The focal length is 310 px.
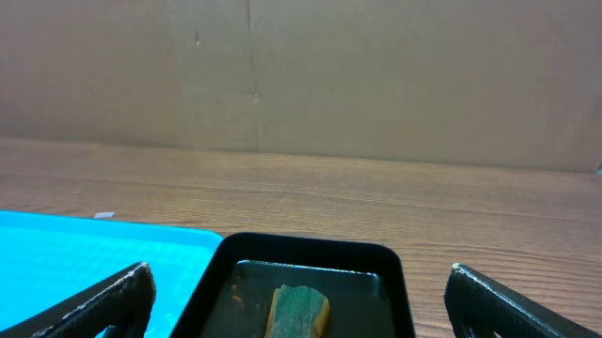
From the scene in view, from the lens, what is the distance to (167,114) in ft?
2.128

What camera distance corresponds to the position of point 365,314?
0.292 m

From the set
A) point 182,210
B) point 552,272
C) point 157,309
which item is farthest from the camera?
point 182,210

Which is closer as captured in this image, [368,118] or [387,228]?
[387,228]

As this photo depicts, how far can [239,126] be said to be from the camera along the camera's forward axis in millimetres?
637

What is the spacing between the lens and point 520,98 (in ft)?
1.754

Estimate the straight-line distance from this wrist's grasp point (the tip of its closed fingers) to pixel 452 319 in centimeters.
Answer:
4.8

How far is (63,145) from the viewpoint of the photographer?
69.0 centimetres

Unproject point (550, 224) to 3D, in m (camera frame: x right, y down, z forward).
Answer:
(0.359, 0.081, 0.430)

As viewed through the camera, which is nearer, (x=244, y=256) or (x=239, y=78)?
(x=244, y=256)

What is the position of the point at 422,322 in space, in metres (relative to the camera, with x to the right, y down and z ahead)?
(0.118, 0.147, 0.288)

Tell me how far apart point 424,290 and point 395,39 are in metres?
0.404

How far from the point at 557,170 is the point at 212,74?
696 mm

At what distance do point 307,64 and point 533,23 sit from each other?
37.0 cm

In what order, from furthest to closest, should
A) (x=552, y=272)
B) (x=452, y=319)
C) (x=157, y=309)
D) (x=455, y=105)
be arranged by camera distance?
1. (x=455, y=105)
2. (x=552, y=272)
3. (x=157, y=309)
4. (x=452, y=319)

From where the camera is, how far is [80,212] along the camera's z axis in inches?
17.75

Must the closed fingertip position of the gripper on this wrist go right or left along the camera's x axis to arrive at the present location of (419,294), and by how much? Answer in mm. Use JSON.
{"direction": "right", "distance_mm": 127}

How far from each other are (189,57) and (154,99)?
0.417 feet

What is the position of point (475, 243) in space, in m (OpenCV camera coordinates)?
(0.228, 0.098, 0.390)

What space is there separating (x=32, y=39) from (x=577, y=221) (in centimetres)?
102.0

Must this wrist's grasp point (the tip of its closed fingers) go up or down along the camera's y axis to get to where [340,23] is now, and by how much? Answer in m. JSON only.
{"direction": "up", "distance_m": 0.282}

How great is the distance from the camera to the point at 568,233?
41.2cm

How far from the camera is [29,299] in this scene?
0.306 metres

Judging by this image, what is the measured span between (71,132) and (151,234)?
1.636ft

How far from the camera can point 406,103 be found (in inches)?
22.35

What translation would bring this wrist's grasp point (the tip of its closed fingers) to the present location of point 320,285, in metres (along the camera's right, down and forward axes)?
(0.024, 0.090, 0.228)

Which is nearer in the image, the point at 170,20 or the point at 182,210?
the point at 182,210
